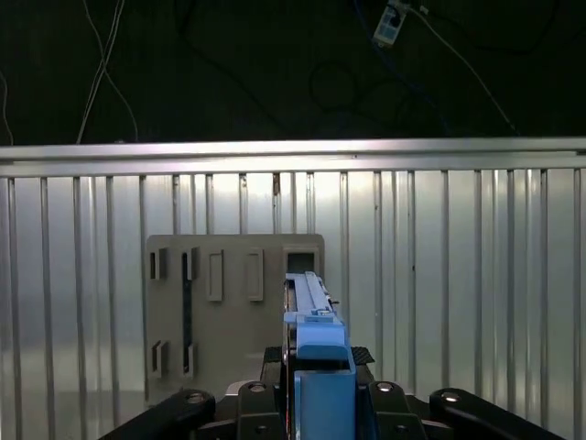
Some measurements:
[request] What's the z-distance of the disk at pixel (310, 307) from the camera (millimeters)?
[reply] About 171mm
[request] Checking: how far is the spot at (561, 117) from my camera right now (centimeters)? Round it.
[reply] About 122cm
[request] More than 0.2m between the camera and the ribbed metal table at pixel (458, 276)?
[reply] Yep
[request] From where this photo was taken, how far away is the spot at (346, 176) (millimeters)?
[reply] About 434mm
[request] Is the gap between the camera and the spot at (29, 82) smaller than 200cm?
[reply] Yep
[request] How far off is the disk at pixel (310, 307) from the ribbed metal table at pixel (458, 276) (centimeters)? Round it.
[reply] About 32cm
